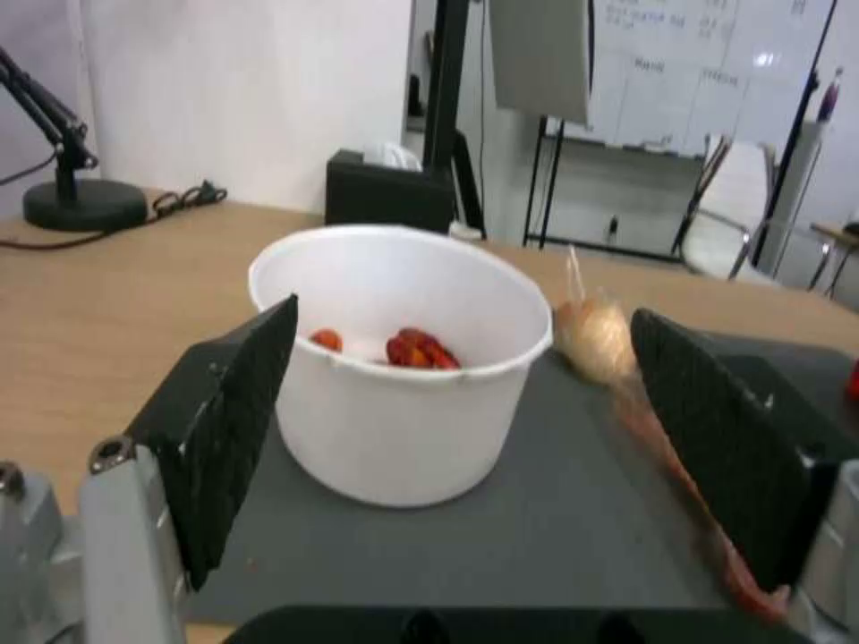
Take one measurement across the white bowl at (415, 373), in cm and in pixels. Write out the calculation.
True size ≈ 21.9 cm
Endpoints: (383, 226), (444, 499)
Size in the image = √((444 − 383)² + (499 − 226)²) = 280 px
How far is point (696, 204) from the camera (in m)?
2.353
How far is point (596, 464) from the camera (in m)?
0.357
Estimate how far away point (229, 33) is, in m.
0.729
